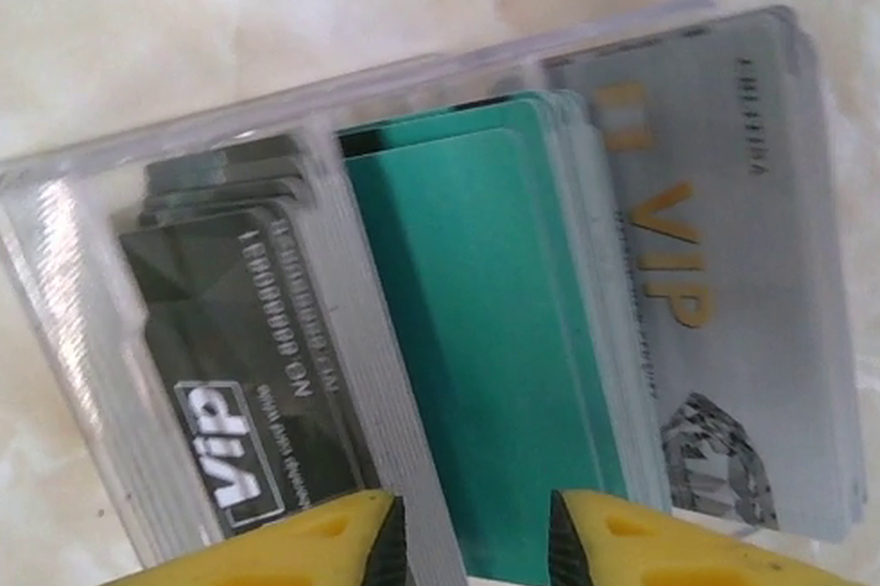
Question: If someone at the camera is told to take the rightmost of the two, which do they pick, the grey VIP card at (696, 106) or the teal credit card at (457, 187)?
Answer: the grey VIP card

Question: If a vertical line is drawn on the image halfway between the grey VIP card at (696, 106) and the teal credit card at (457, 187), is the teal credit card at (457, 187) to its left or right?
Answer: left

